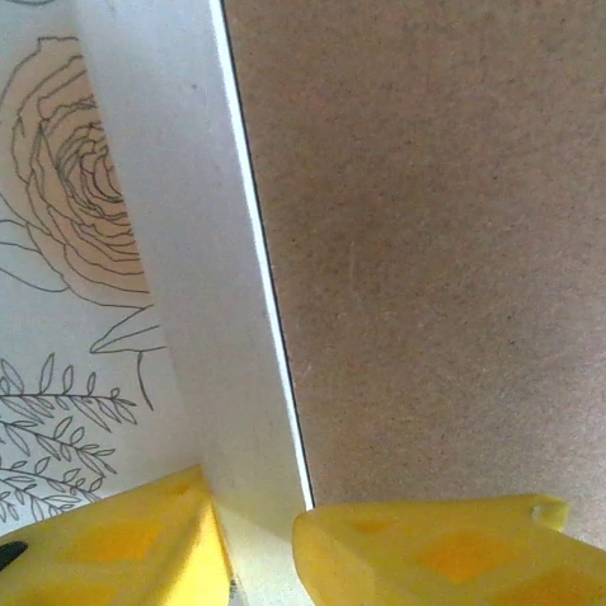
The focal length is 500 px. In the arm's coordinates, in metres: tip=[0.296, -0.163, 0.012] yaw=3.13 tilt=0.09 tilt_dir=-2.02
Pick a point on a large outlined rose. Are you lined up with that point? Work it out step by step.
Large outlined rose: at (51, 161)
Where the gripper would land: (351, 483)
Offset right in the picture ≈ -0.043 m
Offset up in the picture ≈ 0.060 m
Picture right, in the arm's axes = (cos(yaw), sin(yaw)) = (cos(3.13), sin(3.13)) = (-1.000, 0.012)
Picture up, in the arm's axes = (-sin(yaw), cos(yaw)) = (-0.012, -1.000)
Move = offset right × picture right + offset up × picture up = -0.043 × (-1.000, 0.012) + 0.060 × (-0.012, -1.000) = (0.042, -0.061) m
Goal = tip + move = (0.296, -0.163) + (0.042, -0.061) = (0.338, -0.224) m
Distance to move = √(0.042² + (-0.061)²) = 0.074 m
Lined up (within 0.02 m)? 0.074 ≥ 0.02, so no
